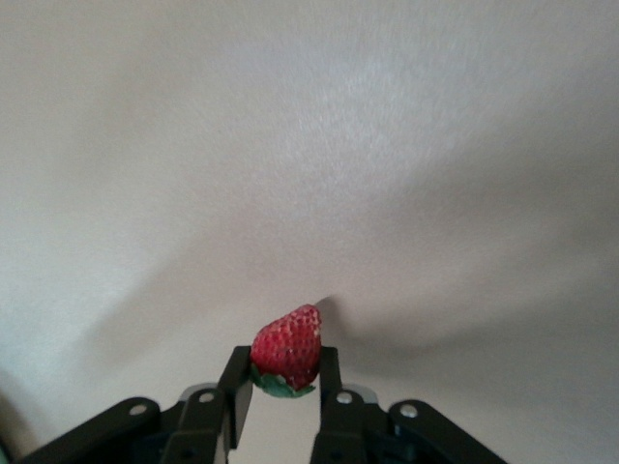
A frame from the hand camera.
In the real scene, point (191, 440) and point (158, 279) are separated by 14 centimetres, point to point.
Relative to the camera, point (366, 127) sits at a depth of 15 centimetres.
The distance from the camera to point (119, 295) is 23 centimetres.
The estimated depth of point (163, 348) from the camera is 22 centimetres.
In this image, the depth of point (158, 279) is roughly 21 centimetres.
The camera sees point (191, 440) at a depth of 9 centimetres.
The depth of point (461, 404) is 16 centimetres.
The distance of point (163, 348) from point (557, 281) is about 21 centimetres.
